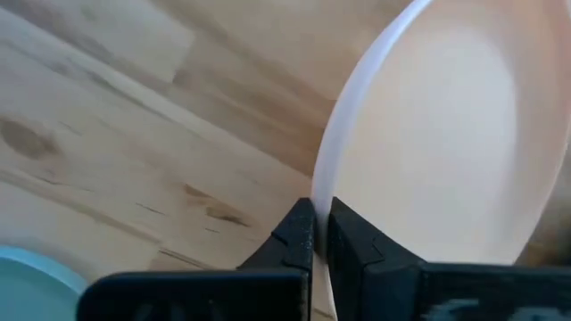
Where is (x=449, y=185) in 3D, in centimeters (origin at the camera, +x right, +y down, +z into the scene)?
(8.8, 1.3, 16.0)

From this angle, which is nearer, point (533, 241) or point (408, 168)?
point (408, 168)

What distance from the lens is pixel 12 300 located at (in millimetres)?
193

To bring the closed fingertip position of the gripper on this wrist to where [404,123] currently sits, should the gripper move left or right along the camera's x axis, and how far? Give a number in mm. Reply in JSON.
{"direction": "right", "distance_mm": 41}

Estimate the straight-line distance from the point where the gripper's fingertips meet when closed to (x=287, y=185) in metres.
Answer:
0.10

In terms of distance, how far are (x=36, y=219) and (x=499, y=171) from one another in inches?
11.71

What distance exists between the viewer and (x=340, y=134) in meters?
0.09

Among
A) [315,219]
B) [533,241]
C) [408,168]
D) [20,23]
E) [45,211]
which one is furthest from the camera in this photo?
[533,241]

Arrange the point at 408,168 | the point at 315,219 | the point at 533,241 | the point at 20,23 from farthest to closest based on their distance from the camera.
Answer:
1. the point at 533,241
2. the point at 20,23
3. the point at 408,168
4. the point at 315,219

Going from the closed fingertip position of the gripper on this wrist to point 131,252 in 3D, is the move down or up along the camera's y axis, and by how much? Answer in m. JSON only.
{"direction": "down", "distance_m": 0.045}

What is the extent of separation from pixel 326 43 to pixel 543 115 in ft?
0.47

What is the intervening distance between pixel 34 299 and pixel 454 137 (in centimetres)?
28.6

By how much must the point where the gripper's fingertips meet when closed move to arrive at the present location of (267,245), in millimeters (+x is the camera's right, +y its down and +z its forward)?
(-16, 2, -41)

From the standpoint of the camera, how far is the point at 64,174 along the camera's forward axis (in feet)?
0.60

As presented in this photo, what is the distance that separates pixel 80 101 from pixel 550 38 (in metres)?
0.28

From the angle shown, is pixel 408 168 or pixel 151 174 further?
pixel 151 174

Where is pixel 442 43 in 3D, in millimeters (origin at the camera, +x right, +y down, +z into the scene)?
(68, -53, 128)

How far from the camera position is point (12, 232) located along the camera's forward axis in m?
0.19

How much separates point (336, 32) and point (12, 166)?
222mm

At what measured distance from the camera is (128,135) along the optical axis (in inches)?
7.23

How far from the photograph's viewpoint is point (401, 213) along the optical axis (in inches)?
5.67

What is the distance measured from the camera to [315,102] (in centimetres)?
19.5

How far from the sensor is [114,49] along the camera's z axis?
0.567ft

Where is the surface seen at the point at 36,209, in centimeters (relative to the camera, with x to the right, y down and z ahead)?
(-16.5, 3.2, 18.5)

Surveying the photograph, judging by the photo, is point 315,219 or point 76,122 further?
point 76,122

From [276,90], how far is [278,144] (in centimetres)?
3.6

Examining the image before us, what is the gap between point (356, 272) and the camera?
2.62 inches
